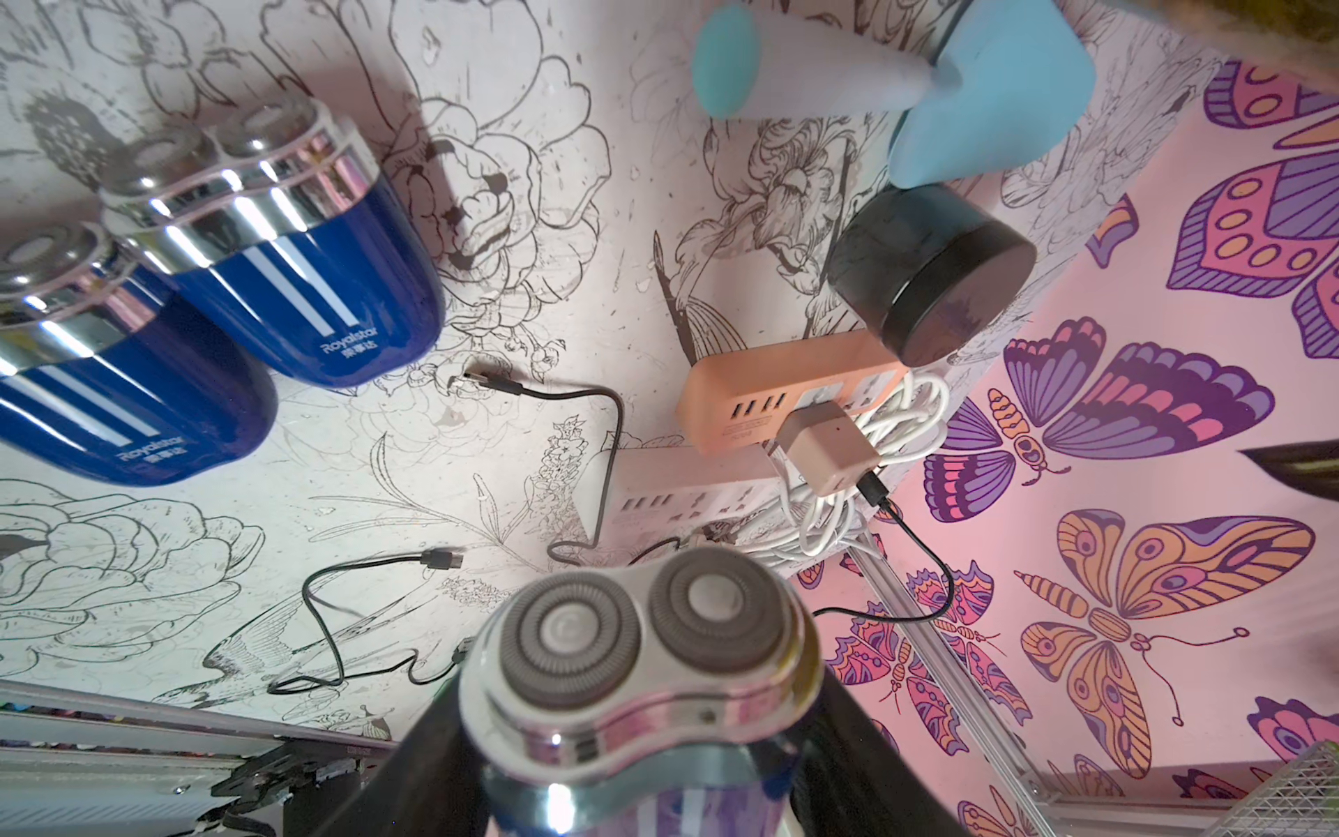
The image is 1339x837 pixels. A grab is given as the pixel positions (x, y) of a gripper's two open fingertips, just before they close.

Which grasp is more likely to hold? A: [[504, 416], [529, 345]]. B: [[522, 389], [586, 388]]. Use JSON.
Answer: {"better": "A", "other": "slips"}

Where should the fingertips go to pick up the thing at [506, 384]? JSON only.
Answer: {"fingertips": [[525, 406], [548, 363]]}

